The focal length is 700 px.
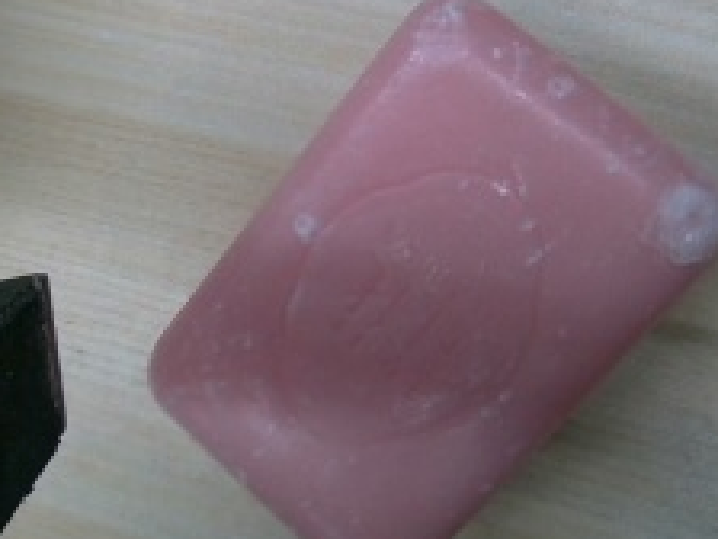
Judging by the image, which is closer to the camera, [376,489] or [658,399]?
[376,489]

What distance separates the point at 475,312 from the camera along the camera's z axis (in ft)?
0.316

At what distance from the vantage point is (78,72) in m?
0.136

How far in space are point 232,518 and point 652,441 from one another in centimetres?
8.1

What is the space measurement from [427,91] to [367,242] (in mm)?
22

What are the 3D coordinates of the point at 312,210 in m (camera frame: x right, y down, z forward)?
(-0.007, -0.009, 0.100)

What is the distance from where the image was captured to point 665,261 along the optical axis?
91mm

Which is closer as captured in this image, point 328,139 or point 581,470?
point 328,139

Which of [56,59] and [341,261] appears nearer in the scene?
[341,261]

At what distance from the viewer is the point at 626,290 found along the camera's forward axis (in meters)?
0.093

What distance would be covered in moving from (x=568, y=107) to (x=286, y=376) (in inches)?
2.13

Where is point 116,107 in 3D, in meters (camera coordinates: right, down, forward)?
(-0.048, -0.032, 0.135)

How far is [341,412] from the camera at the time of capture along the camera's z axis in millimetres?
101

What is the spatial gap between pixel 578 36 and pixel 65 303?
111 mm

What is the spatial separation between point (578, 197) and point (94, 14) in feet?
0.327

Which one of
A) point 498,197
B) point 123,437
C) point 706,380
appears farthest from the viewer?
point 123,437

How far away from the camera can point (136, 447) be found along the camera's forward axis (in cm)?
14.2

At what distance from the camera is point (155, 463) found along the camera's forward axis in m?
0.142

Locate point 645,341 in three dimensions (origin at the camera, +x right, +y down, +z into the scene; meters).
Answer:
(0.049, 0.012, 0.121)

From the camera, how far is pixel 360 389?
0.100m

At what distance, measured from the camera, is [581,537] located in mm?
127

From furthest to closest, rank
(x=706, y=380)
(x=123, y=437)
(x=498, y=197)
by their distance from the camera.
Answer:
(x=123, y=437) > (x=706, y=380) > (x=498, y=197)

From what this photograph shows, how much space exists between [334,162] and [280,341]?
1.07 inches
